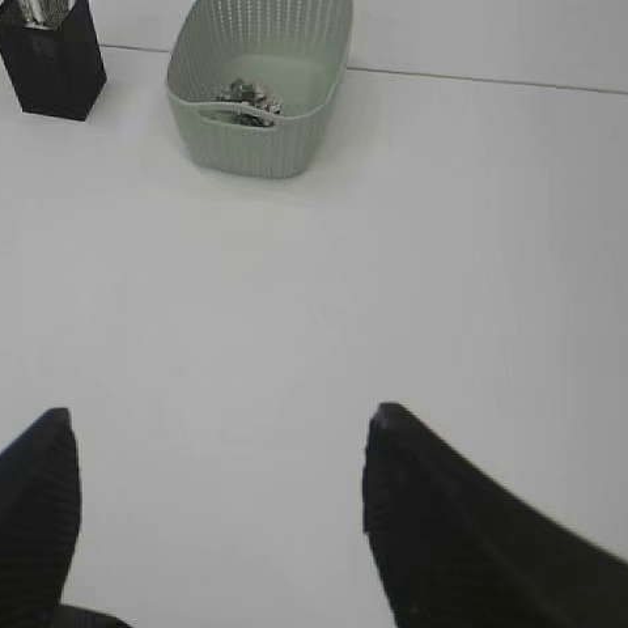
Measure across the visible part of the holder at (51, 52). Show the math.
Physical size ≈ 9.4 cm
Opposite edges: (7, 69), (98, 46)
Apparent size = √((98 - 7)² + (69 - 46)²) = 94 px
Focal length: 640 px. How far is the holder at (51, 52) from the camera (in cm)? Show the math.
Depth = focal length × physical size / apparent size = 640 × 9.4 / 94 = 64.0 cm
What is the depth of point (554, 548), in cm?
7.3
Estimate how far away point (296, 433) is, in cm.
48.6
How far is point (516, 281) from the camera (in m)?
0.55
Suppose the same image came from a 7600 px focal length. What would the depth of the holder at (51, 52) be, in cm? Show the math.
Depth = focal length × physical size / apparent size = 7600 × 9.4 / 94 = 760.0 cm
